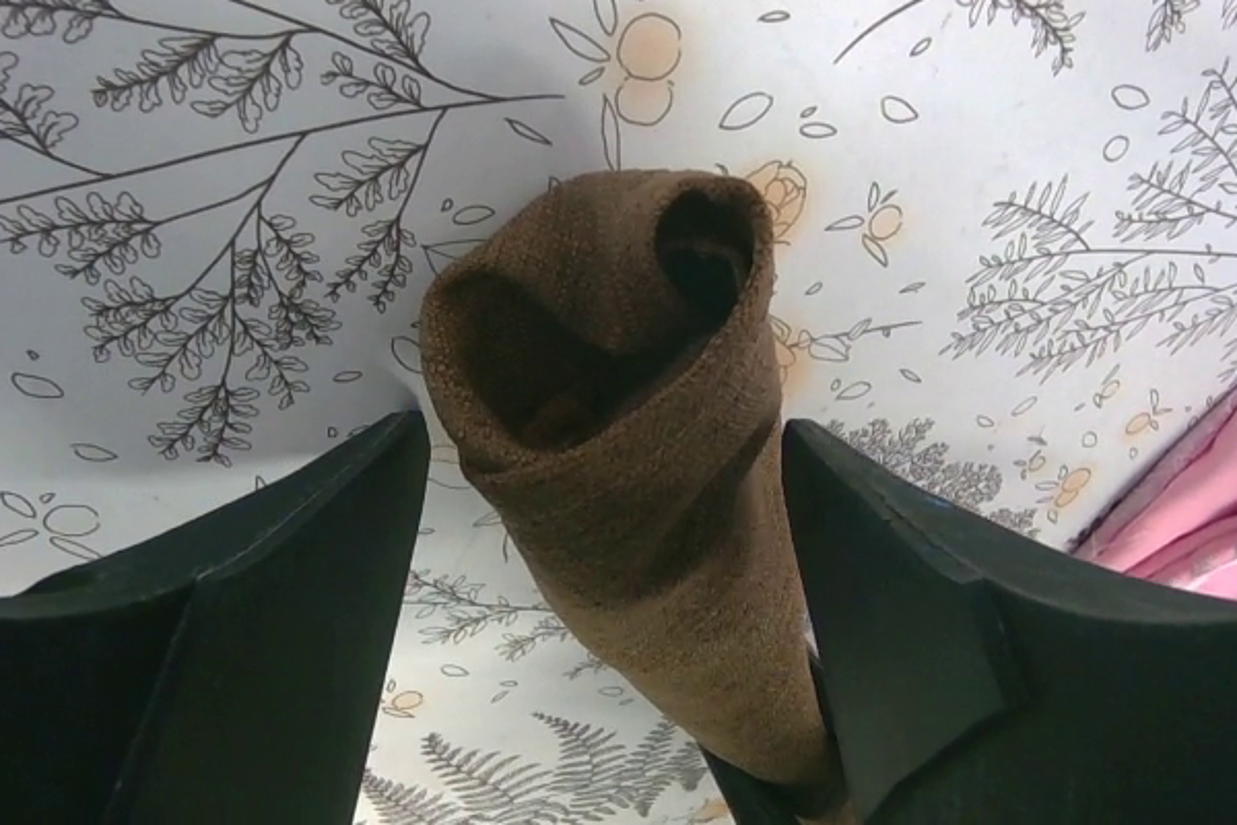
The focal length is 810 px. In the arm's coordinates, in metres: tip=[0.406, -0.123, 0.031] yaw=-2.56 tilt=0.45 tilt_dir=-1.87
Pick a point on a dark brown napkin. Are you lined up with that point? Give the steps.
Dark brown napkin: at (598, 359)
Spot straight below the gripper: (601, 435)
Gap right in the image ≈ -0.002 m
Gap up in the image ≈ 0.021 m
Image right, in the arm's axes = (cos(yaw), sin(yaw)) = (cos(-2.56), sin(-2.56)) = (-0.836, -0.549)
Image up, in the arm's axes = (-sin(yaw), cos(yaw)) = (0.549, -0.836)
Move = gap right × image right + gap up × image up = -0.002 × (-0.836, -0.549) + 0.021 × (0.549, -0.836) = (0.013, -0.016) m
Goal = tip + move = (0.406, -0.123) + (0.013, -0.016) = (0.419, -0.139) m
Distance to move = √(0.013² + (-0.016)²) = 0.021 m
Lined up (within 0.02 m)? 0.021 ≥ 0.02, so no
